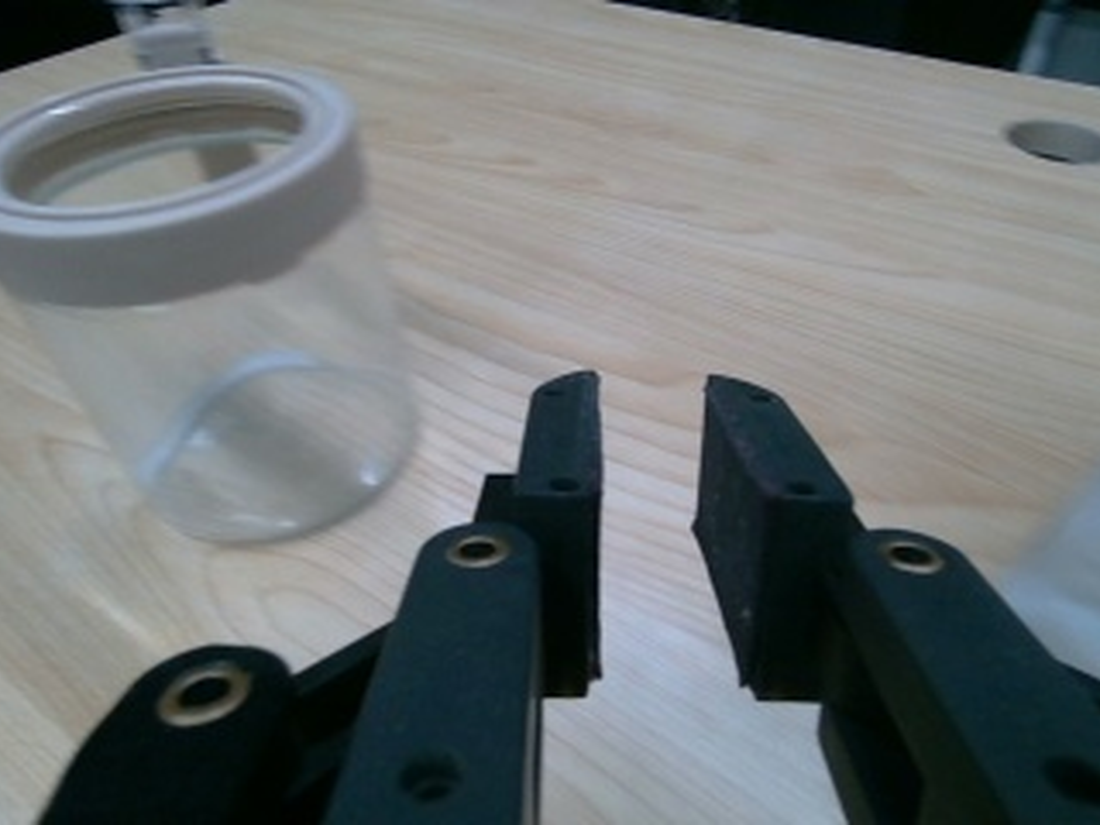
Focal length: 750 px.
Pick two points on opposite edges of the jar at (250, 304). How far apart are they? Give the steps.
Actual size ~ 11.7 cm
Endpoints: (97, 88), (384, 491)
Size in pixels = sqrt((384 - 97)**2 + (491 - 88)**2) = 495 px
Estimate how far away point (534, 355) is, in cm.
24.6
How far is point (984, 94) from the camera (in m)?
0.40
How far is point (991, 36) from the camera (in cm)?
144.4
